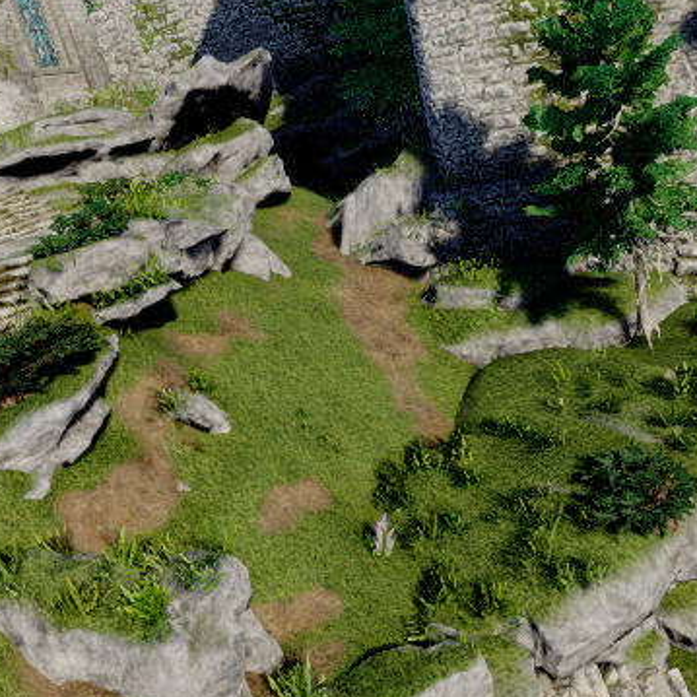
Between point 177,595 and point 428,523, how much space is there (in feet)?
17.3

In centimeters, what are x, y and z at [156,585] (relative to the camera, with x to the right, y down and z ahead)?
(-265, 324, 872)

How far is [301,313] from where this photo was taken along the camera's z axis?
17.5 m

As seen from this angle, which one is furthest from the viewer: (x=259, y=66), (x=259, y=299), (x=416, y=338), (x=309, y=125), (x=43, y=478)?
(x=309, y=125)

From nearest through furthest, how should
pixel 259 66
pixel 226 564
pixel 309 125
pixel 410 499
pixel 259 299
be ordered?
pixel 226 564 → pixel 410 499 → pixel 259 299 → pixel 259 66 → pixel 309 125

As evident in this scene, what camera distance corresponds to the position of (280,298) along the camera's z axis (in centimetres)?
1759

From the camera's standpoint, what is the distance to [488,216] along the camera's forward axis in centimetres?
1955

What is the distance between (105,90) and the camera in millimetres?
24055

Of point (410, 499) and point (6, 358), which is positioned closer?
point (6, 358)

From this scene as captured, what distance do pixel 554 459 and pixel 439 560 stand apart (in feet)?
11.9

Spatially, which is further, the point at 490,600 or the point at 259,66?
the point at 259,66

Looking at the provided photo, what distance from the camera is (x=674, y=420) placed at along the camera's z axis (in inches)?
521

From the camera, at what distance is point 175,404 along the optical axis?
1193cm

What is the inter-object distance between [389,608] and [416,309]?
33.8 feet

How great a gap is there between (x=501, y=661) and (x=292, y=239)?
50.6 feet

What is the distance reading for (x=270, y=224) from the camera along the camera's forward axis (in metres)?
22.8

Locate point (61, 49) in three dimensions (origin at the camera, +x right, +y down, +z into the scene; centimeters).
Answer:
(-1063, -1108, 2233)

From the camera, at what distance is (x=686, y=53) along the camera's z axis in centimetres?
1670

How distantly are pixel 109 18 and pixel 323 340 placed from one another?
2876 cm

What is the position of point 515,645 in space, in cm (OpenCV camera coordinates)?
(272, 481, 1041)

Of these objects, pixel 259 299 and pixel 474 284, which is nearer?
pixel 259 299

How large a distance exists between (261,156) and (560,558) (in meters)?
18.6

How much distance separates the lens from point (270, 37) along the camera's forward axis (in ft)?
106
